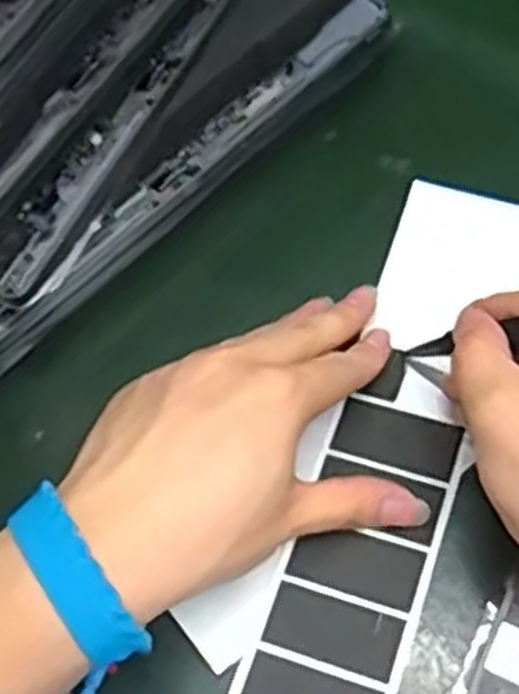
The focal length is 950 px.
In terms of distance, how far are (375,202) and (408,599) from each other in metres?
0.180

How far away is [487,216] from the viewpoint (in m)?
0.422

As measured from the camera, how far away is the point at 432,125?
1.485 feet

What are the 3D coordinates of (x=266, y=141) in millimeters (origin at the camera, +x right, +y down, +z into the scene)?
(3, -92, 434)

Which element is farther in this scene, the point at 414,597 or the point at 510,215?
the point at 510,215

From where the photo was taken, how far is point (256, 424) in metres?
0.319

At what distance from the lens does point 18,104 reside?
1.190ft

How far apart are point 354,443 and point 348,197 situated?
0.120 m

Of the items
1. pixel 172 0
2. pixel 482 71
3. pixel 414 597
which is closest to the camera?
pixel 414 597

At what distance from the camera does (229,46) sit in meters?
0.427

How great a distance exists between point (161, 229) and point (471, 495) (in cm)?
17.4

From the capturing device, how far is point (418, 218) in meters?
0.426

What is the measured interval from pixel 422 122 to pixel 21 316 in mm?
207

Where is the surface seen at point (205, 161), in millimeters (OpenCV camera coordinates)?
(-24, -82, 428)

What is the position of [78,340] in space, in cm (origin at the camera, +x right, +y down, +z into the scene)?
(-7.9, -0.3, 41.8)

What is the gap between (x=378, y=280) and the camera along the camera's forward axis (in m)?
0.416

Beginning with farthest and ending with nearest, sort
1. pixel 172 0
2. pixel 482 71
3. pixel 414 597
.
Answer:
pixel 482 71 → pixel 172 0 → pixel 414 597

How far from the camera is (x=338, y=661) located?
0.344m

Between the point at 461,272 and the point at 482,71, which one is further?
the point at 482,71

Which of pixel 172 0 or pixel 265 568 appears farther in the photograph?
pixel 172 0

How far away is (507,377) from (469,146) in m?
0.178

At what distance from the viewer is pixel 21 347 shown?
40.2cm

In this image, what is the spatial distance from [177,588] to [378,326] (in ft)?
0.497
